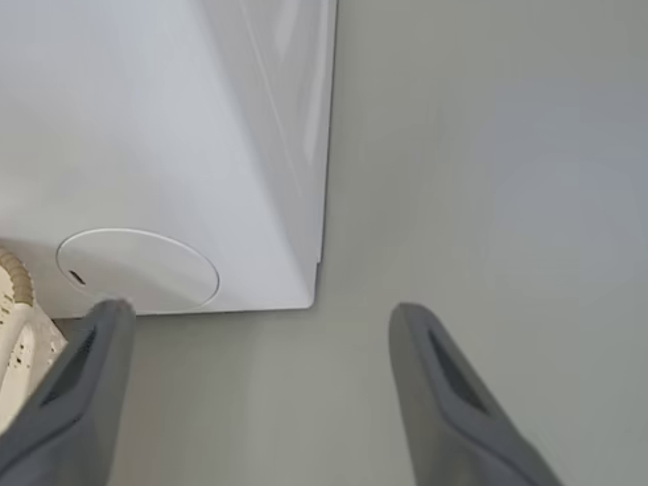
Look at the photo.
[request] What's the z-distance of pixel column 128, row 90 from the camera?
[reply] 10.9 in
[request] What's the z-distance of pixel column 254, row 83 from the camera?
[reply] 12.5 in
[request] What's the z-distance of pixel column 438, row 36 from the camera?
[reply] 24.1 in
[request] What's the z-distance of pixel column 243, row 406 from the camera?
[reply] 16.9 in
[request] What's the z-distance of pixel column 296, row 157 from the camera?
[reply] 16.3 in
[request] What's the z-distance of pixel column 4, row 304 from the camera?
[reply] 16.3 in
[request] How far away from the viewer does pixel column 99, row 50 sit?
[reply] 10.2 in
[request] Can you measure pixel column 296, row 157 to pixel column 99, row 50?
[reply] 6.8 in
